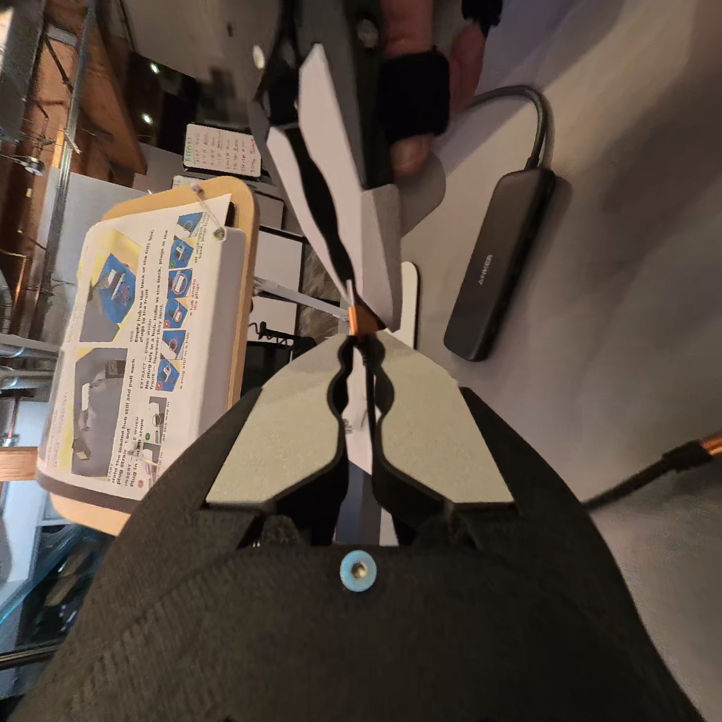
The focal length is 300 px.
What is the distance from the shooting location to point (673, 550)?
0.115 meters

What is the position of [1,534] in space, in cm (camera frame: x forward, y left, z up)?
(272.7, 323.8, -155.9)

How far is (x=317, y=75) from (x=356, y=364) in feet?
1.002

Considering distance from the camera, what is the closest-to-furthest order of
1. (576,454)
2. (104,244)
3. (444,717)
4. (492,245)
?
(444,717) < (576,454) < (492,245) < (104,244)

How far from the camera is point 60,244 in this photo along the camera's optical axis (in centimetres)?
353.6

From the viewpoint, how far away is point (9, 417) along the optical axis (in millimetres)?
2781

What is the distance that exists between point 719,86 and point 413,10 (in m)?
0.123

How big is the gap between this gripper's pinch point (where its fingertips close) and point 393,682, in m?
0.116

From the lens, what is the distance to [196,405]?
0.760 ft

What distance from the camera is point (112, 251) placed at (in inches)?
12.77

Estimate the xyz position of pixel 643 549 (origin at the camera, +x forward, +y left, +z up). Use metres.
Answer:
(0.123, -0.115, -0.077)

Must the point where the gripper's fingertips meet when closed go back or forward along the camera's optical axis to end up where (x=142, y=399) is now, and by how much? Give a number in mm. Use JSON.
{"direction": "forward", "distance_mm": 139}

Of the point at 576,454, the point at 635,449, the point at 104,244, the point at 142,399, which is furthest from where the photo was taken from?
the point at 104,244

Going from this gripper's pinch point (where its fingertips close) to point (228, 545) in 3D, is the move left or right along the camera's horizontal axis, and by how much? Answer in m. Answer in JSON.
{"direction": "left", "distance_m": 0.025}

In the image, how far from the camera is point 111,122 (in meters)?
4.938

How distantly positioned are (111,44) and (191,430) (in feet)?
26.668

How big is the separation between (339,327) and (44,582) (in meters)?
4.936

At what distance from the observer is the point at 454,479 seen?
6.7 cm

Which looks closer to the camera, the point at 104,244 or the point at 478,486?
the point at 478,486

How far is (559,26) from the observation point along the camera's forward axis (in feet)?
0.599

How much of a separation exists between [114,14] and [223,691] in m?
8.139

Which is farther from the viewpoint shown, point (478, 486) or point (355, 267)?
point (355, 267)

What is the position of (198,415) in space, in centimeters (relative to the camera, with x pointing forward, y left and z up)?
(23.0, 12.4, -4.1)

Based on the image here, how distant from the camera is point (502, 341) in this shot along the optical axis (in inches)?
7.77

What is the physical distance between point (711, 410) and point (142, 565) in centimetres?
17.6

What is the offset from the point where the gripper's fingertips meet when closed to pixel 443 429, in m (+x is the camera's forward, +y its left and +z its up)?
(-0.063, -0.021, -0.029)

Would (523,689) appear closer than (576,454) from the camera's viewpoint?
Yes
